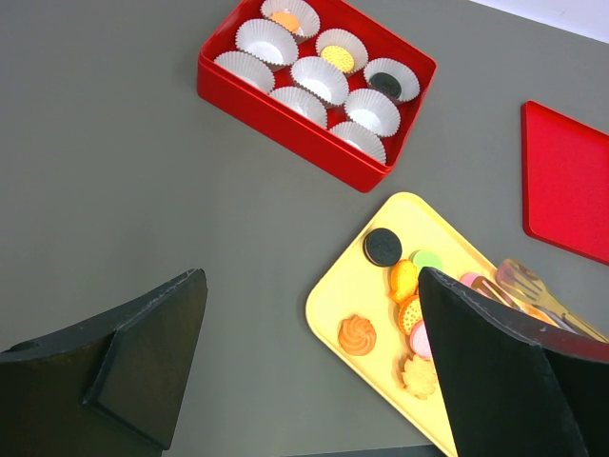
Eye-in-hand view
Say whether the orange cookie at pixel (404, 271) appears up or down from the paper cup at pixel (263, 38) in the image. down
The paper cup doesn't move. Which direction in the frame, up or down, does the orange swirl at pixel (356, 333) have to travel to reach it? up
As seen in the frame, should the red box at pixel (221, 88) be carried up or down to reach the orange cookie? down
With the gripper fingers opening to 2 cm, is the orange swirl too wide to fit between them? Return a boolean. true
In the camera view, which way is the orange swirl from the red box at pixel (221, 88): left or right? right
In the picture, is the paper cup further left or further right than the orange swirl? left
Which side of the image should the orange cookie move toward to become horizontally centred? left
